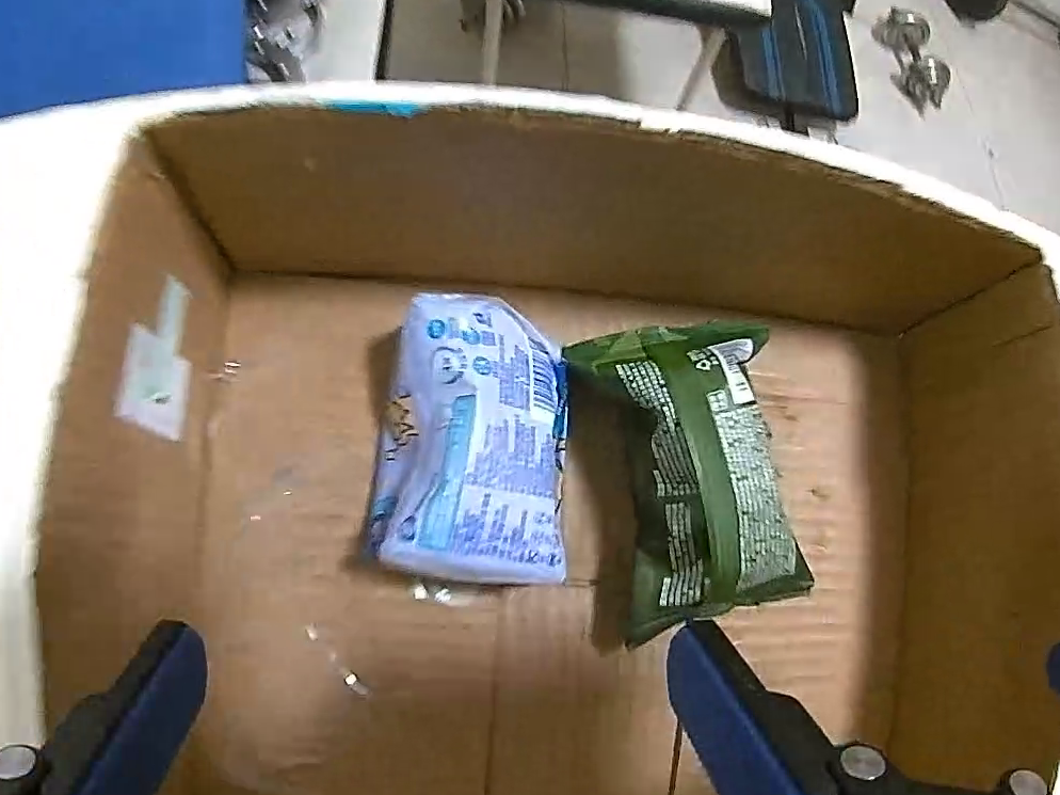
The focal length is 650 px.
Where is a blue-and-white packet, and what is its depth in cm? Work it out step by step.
Position in the image: (472, 445)
Opposite edges: (464, 582), (470, 294)
Span in pixels = sqrt((470 - 464)^2 + (582 - 294)^2) = 288 px
True span ≈ 9.6 cm
Distance from the camera = focal length * true span / span in pixels = 650 * 9.6 / 288 = 21.7 cm
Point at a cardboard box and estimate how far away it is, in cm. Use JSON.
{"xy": [974, 530], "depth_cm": 20.3}
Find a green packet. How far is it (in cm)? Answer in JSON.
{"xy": [707, 488], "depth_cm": 20.1}
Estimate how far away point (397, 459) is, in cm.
22.9
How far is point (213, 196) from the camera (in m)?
0.195
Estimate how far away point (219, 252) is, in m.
0.233
